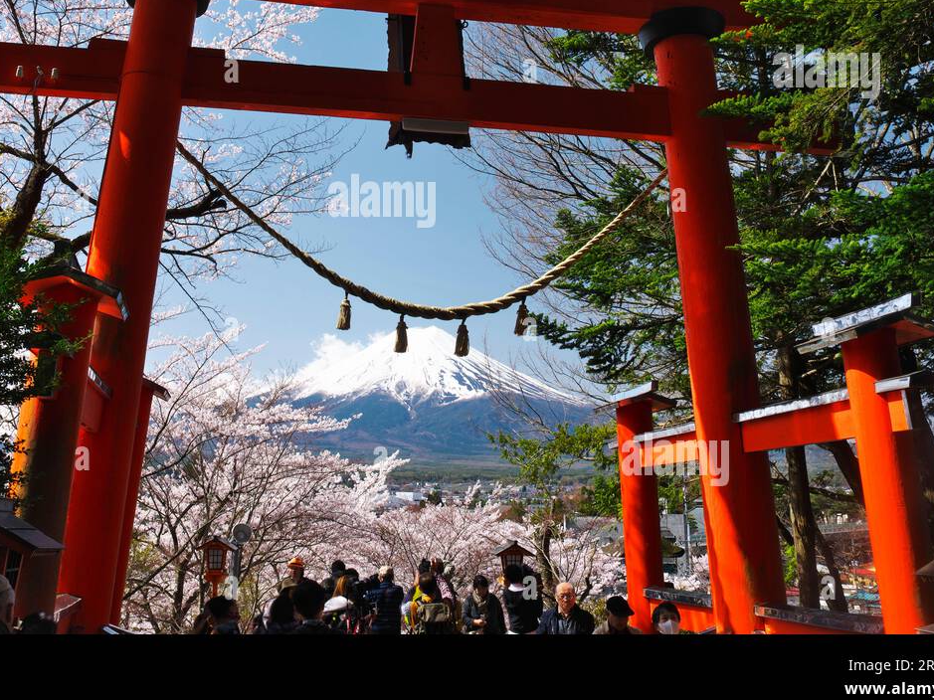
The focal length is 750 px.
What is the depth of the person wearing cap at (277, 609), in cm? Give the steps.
Opposite edges: (294, 579), (266, 633)
True size ≈ 33.9 cm
Size in pixels = √((294 − 266)² + (633 − 579)²) = 61 px
Depth = focal length × true size ÷ size in pixels = 750 × 33.9 ÷ 61 = 416.8 cm
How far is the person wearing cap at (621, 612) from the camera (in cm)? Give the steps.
Opposite edges: (594, 631), (642, 631)
True size ≈ 29.1 cm
Size in pixels = 642 − 594 = 48 px
Depth = focal length × true size ÷ size in pixels = 750 × 29.1 ÷ 48 = 454.7 cm
